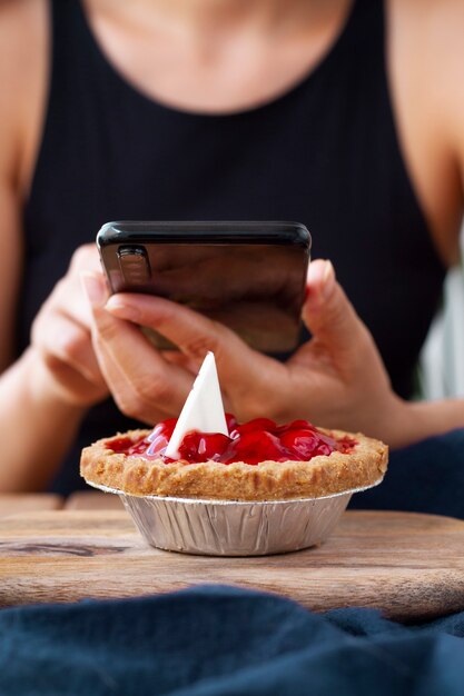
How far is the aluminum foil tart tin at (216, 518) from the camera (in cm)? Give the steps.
Opposite edges: (88, 483), (377, 485)
Real size: about 10.3 cm
Size in pixels = sqrt((377 - 88)^2 + (485 - 483)^2) = 289 px
Focal length: about 1660 px
Depth = focal length * real size / size in pixels = 1660 * 10.3 / 289 = 59.2 cm
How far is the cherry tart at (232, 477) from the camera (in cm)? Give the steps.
Opposite edges: (79, 458), (385, 470)
Real size: about 11.0 cm
Size in pixels = sqrt((385 - 79)^2 + (470 - 458)^2) = 306 px
Depth = focal length * real size / size in pixels = 1660 * 11.0 / 306 = 59.7 cm
